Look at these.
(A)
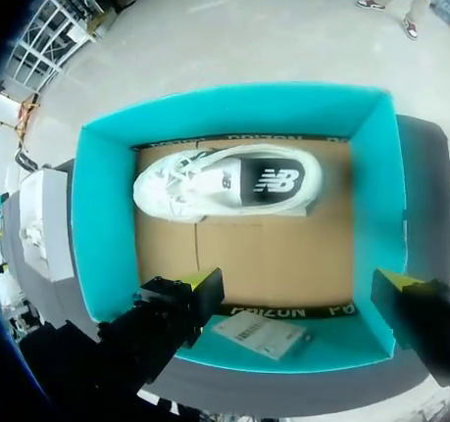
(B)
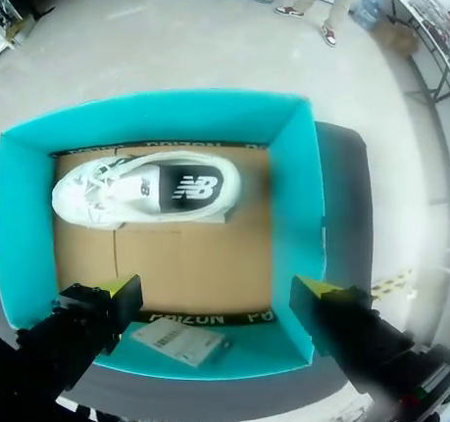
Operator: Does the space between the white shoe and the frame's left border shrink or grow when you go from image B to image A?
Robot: grow
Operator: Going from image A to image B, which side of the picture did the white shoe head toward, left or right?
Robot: left
